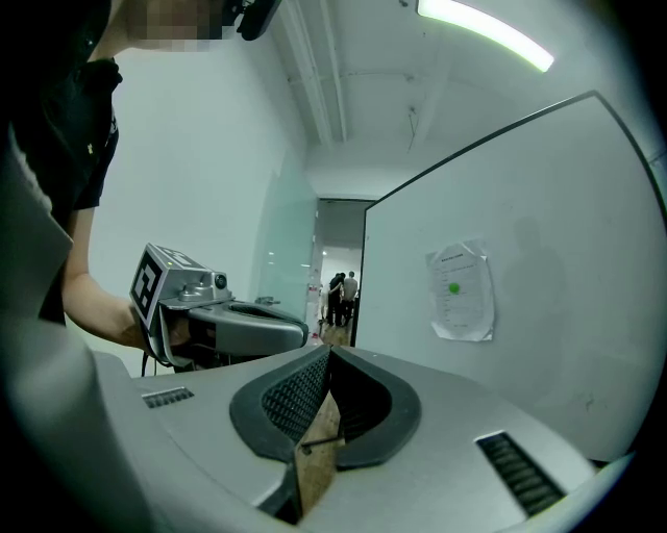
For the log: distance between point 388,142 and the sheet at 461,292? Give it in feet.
8.4

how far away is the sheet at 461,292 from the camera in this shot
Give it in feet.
1.2

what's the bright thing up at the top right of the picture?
a ceiling light

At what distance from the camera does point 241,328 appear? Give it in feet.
0.3

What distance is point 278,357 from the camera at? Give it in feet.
0.3

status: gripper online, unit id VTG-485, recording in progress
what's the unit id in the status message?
the unit id is VTG-485.

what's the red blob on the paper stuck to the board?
it's actually green, not red

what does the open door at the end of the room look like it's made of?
frosted glass, it seems

